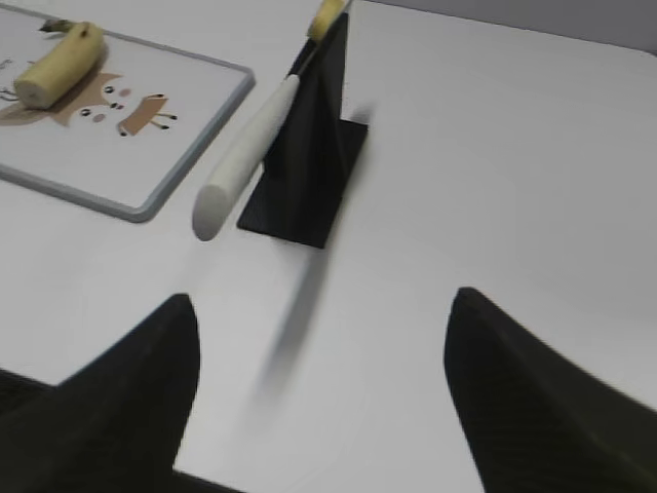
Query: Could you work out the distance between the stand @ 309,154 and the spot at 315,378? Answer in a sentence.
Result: distance from the stand @ 309,154 to the spot at 315,378 is roughly 177 mm
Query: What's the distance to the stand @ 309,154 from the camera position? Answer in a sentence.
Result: The camera's distance to the stand @ 309,154 comes out to 415 mm.
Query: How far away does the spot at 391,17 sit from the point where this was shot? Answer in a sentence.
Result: Along the camera's viewing axis, the spot at 391,17 is 637 mm out.
